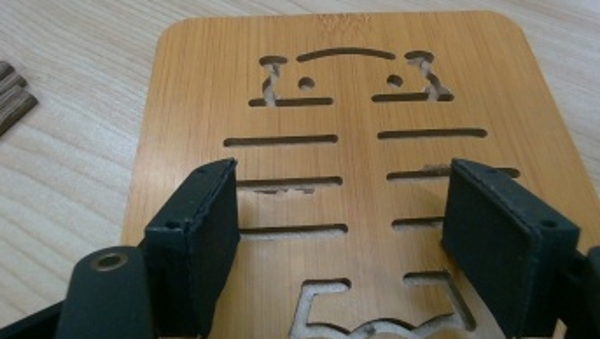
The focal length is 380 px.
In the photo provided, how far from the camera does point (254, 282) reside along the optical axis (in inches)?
3.49

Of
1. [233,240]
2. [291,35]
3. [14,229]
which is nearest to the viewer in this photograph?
[233,240]

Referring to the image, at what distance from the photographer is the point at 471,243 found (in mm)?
80

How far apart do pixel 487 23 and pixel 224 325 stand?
134 millimetres

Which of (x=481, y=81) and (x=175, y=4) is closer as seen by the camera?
(x=481, y=81)

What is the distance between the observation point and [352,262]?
0.295 feet

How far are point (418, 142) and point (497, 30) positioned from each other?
0.065m

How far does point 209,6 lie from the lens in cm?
15.6

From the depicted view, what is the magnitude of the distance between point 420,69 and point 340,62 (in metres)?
0.027

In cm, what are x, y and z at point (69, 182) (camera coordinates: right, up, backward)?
(-7.2, -0.4, -11.9)

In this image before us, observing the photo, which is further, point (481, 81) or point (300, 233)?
point (481, 81)

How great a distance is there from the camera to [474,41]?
0.131m

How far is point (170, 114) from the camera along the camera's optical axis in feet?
0.371

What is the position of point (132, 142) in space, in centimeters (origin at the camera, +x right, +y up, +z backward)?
(-5.5, 0.9, -12.6)

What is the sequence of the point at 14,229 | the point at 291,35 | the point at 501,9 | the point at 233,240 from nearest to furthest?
the point at 233,240 → the point at 14,229 → the point at 291,35 → the point at 501,9

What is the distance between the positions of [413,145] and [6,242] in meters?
0.119

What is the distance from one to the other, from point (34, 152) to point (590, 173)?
0.179 metres

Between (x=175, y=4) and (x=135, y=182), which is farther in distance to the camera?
(x=175, y=4)

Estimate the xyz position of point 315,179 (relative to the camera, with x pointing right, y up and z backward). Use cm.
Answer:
(0.4, -0.3, -10.1)

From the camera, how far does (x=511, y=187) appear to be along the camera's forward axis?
7.4 cm

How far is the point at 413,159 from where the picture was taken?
102 mm

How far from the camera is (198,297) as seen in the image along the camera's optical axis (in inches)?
2.63

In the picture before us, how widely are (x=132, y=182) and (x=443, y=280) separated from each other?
0.298 feet
